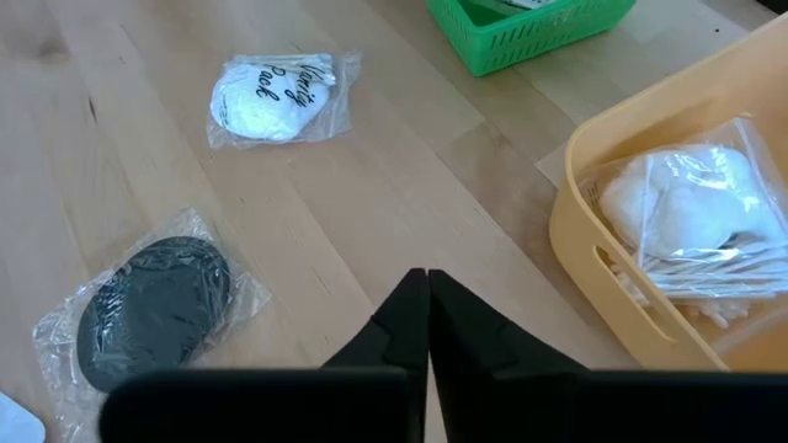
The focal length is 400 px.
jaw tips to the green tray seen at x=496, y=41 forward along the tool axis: 19.5 centimetres
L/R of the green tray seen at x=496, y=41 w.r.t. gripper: right
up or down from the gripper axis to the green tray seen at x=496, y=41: up
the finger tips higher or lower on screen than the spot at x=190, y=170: lower
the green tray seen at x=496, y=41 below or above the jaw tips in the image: above
